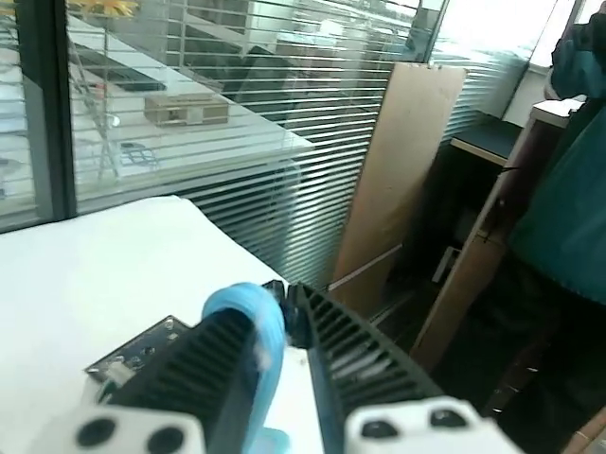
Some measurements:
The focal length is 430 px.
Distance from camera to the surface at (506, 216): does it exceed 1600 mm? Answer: No.
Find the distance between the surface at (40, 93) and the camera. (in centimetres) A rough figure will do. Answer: 57 cm.
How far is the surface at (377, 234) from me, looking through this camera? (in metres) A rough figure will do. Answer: 1.41 m.
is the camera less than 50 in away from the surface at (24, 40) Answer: Yes.
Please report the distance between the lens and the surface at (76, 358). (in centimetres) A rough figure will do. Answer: 48 cm.
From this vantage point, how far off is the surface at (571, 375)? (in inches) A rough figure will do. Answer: 38 in.
